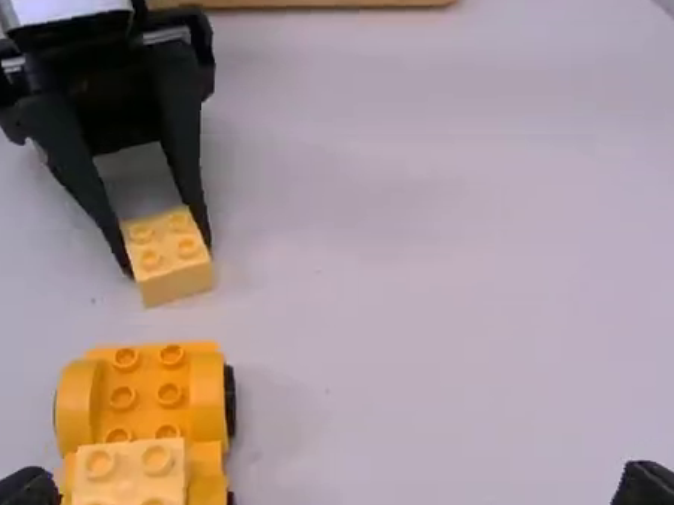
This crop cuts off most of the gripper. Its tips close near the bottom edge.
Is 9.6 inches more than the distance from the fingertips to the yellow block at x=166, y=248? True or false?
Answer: true
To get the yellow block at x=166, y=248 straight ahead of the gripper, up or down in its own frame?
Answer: down
